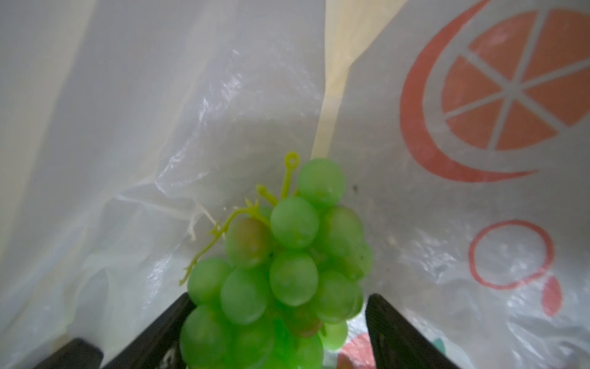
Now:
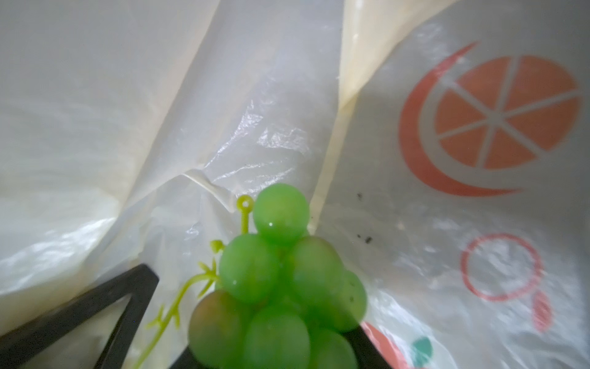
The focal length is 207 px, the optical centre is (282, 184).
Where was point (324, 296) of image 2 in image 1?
moved
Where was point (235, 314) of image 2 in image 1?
moved
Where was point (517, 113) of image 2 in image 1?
moved
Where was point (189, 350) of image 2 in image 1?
on the gripper
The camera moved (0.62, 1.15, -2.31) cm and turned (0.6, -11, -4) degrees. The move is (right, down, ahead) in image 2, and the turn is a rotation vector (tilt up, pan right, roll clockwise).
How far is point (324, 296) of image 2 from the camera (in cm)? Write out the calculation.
In image 1: it moved, so can't triangulate
Depth ≈ 6.8 cm
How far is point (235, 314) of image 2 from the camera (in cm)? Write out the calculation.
In image 1: it moved, so can't triangulate
Depth ≈ 6.4 cm
